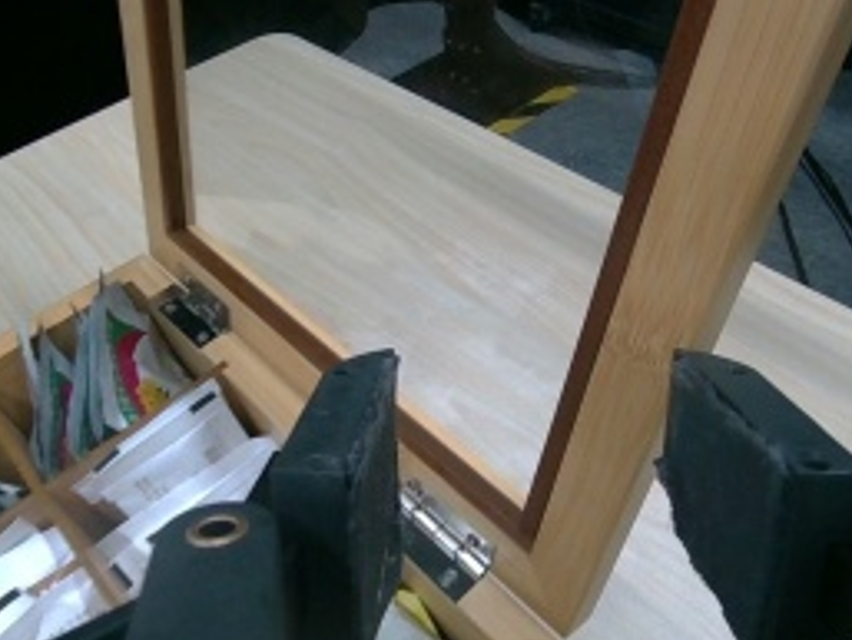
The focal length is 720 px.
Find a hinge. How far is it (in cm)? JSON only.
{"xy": [449, 548], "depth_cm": 20.9}
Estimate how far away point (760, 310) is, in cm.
36.1
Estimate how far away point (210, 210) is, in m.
0.264
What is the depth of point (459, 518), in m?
0.207
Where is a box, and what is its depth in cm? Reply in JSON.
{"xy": [605, 286], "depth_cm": 14.4}
